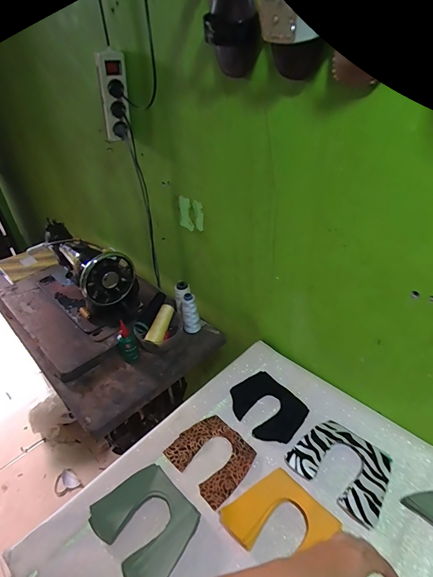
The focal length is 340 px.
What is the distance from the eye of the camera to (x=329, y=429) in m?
0.635

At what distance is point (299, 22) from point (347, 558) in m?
0.608

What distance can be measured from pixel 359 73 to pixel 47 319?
36.79 inches

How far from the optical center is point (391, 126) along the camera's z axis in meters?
0.422

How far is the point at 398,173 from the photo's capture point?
17.44 inches

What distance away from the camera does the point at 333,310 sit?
63.7 cm

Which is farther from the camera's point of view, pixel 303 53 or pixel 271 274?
pixel 271 274

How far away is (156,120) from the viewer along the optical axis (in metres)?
0.750

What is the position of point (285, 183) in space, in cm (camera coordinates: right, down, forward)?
(12.2, -18.6, 59.3)

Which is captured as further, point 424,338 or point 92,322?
point 92,322

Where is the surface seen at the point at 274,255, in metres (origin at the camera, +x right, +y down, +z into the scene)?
(0.121, -0.069, 0.697)

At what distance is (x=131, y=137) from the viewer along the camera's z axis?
2.769ft

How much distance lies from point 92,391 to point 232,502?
0.406 meters

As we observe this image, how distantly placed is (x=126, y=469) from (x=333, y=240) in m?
0.546

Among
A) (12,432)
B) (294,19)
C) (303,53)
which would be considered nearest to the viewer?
(294,19)

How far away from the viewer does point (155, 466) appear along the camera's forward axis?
596 mm

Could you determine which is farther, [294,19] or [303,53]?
[303,53]

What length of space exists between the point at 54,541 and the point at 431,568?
0.561m

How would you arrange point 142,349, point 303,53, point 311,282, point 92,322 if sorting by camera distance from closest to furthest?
1. point 303,53
2. point 311,282
3. point 142,349
4. point 92,322

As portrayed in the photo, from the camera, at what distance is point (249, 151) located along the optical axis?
614 mm

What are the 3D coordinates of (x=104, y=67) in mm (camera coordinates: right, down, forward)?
(-254, -499, 756)

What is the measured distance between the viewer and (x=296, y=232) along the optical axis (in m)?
0.634

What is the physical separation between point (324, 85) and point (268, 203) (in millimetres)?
221
